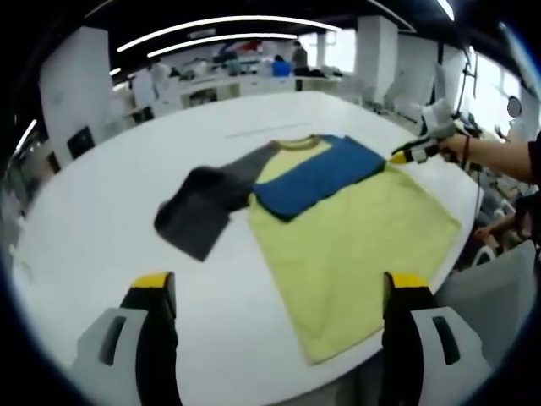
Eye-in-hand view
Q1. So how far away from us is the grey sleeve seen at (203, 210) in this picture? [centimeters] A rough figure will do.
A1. The camera is 27 cm from the grey sleeve seen at (203, 210).

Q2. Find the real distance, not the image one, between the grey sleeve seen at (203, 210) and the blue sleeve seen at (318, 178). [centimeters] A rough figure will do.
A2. Around 21 cm, point to point.

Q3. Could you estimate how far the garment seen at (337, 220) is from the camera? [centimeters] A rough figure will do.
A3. Somewhere near 26 cm.

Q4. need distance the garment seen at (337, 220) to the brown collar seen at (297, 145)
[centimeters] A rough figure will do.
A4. It's about 24 cm.

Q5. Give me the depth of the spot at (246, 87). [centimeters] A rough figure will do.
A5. About 200 cm.

